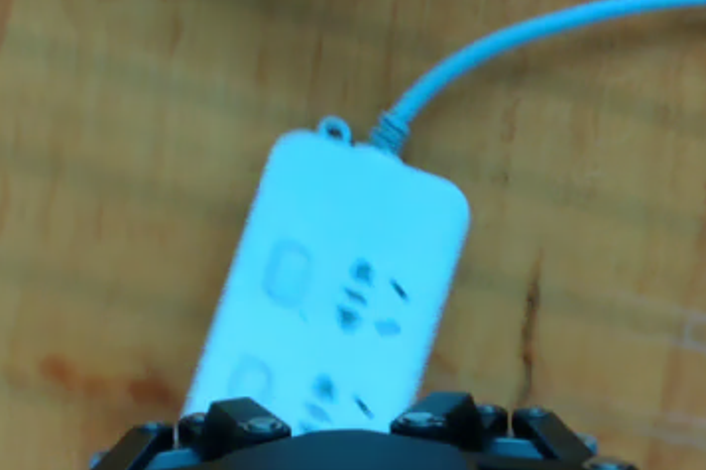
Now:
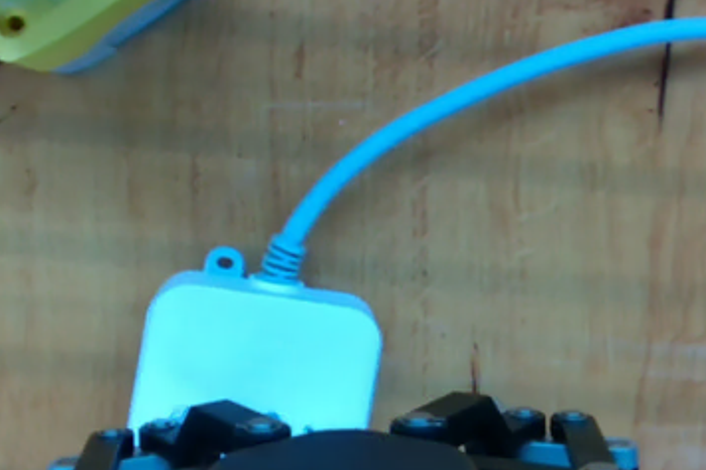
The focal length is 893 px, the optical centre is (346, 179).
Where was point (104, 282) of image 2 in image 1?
[223, 131]
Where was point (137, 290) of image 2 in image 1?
[254, 147]
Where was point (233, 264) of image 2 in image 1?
[341, 134]
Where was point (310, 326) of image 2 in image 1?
[408, 188]
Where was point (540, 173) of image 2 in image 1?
[620, 104]
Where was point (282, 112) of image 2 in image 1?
[404, 10]
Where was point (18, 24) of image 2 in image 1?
out of view
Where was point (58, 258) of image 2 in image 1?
[188, 102]
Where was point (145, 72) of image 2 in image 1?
out of view
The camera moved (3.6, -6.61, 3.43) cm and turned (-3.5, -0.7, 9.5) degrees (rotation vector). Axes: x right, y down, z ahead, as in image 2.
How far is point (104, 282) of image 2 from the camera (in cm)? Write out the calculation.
Match in image 1: (223, 131)
Lens distortion: small
Corrected for the turn = (223, 131) rotated by (3.5, 0.7, -9.5) degrees = (223, 97)
Parallax in y = 97 - 282 = -185 px
Pixels from centre = 97 - 179 = -82 px
Depth = (focal length · move down - pixels from centre · move ahead) / parallax = (893 · (-6.61) - (-82) · 3.43) / (-185) = (-5902.73 - (-281.26)) / (-185) = -5621.47 / (-185) = 30.4 cm
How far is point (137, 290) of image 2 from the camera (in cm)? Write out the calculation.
Match in image 1: (254, 147)
Lens distortion: small
Corrected for the turn = (254, 147) rotated by (3.5, 0.7, -9.5) degrees = (256, 107)
Parallax in y = 107 - 290 = -183 px
Pixels from centre = 107 - 179 = -72 px
Depth = (focal length · move down - pixels from centre · move ahead) / parallax = (893 · (-6.61) - (-72) · 3.43) / (-183) = (-5902.73 - (-246.96)) / (-183) = -5655.77 / (-183) = 30.9 cm
